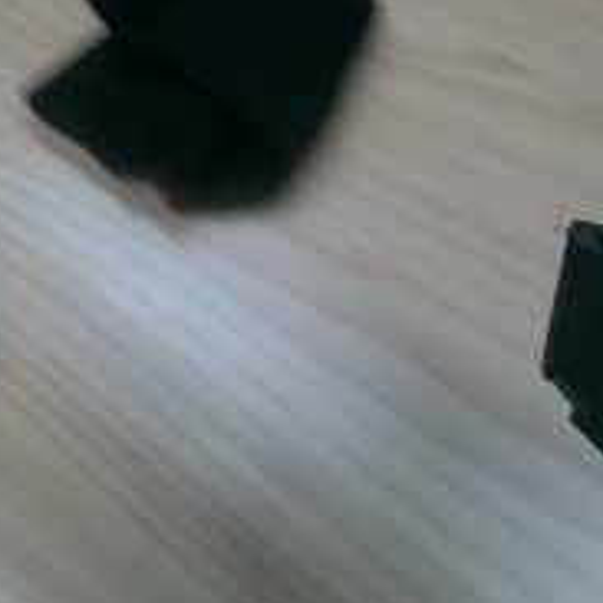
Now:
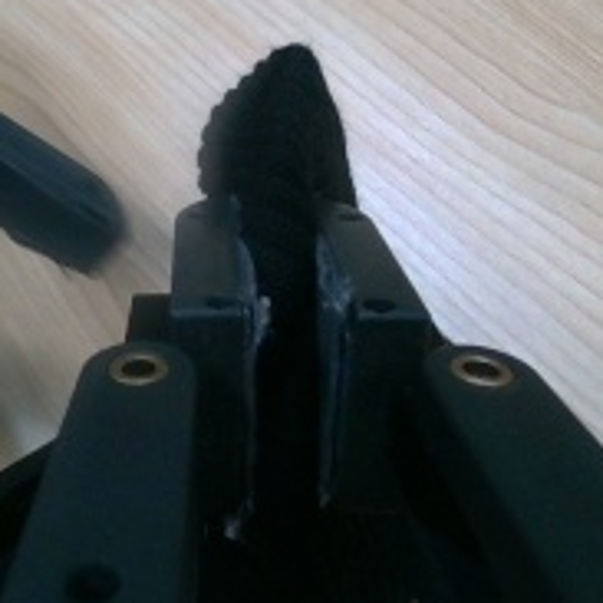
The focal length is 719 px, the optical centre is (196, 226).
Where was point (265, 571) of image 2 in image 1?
out of view
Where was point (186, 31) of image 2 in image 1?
out of view
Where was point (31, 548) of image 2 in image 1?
on the gripper
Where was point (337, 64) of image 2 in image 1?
out of view
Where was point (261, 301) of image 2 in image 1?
moved
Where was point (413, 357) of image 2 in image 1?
on the gripper
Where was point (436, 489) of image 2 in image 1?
on the gripper
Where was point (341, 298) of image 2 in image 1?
on the gripper
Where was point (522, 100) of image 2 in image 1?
out of view
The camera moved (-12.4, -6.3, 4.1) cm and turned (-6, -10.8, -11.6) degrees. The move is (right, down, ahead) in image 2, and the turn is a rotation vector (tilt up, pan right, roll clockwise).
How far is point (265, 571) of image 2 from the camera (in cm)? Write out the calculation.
Match in image 1: out of view, so can't triangulate
Estimated depth ≈ 8.8 cm
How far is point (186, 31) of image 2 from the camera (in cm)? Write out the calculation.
Match in image 1: out of view, so can't triangulate
Estimated depth ≈ 23.6 cm
